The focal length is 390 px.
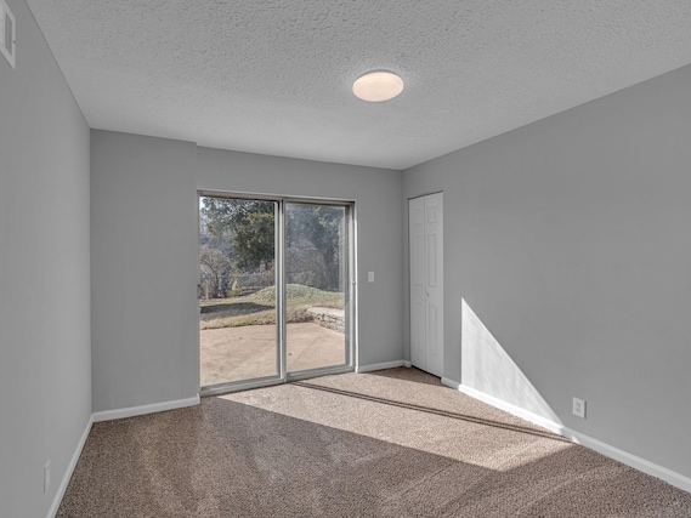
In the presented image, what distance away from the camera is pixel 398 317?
4931mm

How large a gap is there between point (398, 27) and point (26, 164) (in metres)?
1.80

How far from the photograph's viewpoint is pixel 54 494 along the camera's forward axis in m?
2.05

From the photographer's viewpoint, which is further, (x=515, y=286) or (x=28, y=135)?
(x=515, y=286)

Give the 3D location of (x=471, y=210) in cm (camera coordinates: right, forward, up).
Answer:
(123, 390, 47)

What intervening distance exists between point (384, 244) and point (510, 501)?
9.97 feet

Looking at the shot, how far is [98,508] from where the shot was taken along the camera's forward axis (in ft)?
6.92

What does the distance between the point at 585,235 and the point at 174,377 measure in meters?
3.56

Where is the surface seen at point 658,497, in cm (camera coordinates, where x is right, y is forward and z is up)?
(175, 227, -134)

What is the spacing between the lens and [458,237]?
13.4ft

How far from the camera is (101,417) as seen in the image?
3228mm

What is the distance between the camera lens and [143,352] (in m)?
3.41

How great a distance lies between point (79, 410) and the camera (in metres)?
2.72

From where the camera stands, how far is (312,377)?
4435mm

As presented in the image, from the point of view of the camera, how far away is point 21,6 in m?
1.61

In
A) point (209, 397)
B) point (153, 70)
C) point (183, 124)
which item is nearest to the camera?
point (153, 70)

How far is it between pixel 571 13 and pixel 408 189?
3.00 metres

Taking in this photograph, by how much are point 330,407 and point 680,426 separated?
2.45m

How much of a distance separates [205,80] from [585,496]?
3.31 meters

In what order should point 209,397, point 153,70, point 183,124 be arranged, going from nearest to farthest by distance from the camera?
point 153,70, point 183,124, point 209,397

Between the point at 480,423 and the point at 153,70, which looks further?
the point at 480,423

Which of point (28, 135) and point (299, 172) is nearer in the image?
point (28, 135)

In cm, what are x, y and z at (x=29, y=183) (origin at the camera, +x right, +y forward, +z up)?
(-142, 172, 34)
